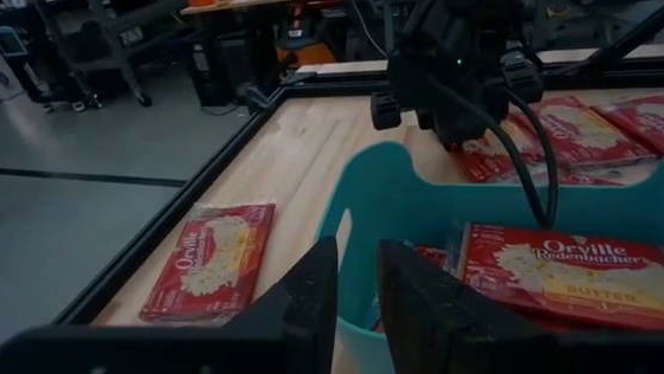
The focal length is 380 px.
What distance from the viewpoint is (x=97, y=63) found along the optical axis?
3501 mm

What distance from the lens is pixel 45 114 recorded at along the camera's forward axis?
3.836 meters

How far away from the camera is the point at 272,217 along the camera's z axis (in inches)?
17.38

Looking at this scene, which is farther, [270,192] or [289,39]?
[289,39]

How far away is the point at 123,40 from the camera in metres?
3.656

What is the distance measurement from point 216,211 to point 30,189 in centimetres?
281.1

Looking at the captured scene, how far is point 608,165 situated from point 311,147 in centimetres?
37.2

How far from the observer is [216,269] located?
0.371m

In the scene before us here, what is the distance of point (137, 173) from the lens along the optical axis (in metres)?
2.489

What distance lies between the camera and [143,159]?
2.643 meters

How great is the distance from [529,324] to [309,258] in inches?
1.84

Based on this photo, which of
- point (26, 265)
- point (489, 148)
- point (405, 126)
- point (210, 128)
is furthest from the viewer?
point (210, 128)

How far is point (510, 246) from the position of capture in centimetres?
29.5

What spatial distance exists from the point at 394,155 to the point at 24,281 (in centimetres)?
215.2

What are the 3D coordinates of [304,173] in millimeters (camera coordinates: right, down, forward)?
(-37, -18, 518)

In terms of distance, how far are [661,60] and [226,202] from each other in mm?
686

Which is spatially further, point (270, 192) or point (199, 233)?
point (270, 192)

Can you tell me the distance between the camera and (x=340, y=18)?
3.273 meters

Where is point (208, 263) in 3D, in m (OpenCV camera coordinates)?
(-0.123, 0.076, 0.380)

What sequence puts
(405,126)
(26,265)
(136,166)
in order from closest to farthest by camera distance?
(405,126), (26,265), (136,166)

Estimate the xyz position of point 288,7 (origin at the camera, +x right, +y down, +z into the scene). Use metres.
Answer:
(-0.342, -1.399, 2.987)

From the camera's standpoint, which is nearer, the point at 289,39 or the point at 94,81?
the point at 289,39

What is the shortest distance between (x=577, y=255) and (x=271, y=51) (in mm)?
3158
